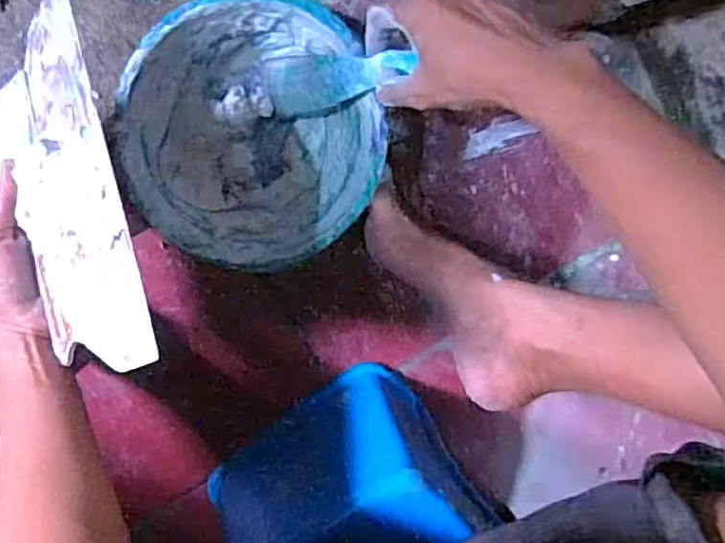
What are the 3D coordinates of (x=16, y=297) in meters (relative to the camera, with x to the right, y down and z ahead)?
(-0.233, 0.017, 0.430)

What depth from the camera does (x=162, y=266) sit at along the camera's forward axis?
1.911ft

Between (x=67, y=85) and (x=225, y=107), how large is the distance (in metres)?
0.189

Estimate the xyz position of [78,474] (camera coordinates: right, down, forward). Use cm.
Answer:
(-15.8, 11.3, 36.0)

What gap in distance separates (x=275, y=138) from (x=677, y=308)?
1.110 feet

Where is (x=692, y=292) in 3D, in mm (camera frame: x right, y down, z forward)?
(146, 10, 345)

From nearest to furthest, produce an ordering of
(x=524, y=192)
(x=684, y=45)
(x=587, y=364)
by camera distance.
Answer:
1. (x=587, y=364)
2. (x=684, y=45)
3. (x=524, y=192)

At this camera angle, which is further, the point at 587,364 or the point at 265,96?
the point at 265,96

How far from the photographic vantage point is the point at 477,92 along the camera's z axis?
16.45 inches

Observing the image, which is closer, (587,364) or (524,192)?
(587,364)

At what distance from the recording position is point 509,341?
528mm

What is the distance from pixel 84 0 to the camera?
0.528 m

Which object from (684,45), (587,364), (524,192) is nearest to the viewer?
(587,364)

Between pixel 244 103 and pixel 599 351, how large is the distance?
0.318m

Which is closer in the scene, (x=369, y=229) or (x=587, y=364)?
(x=587, y=364)

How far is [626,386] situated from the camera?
473mm

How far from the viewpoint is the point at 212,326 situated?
2.014 ft

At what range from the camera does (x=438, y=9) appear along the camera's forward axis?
0.424 m

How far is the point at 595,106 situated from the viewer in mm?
372

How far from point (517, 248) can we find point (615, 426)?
21.0 centimetres

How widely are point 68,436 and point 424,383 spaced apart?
1.168 ft

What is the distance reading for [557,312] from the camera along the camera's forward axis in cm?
51.1

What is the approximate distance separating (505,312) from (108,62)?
36.6 centimetres
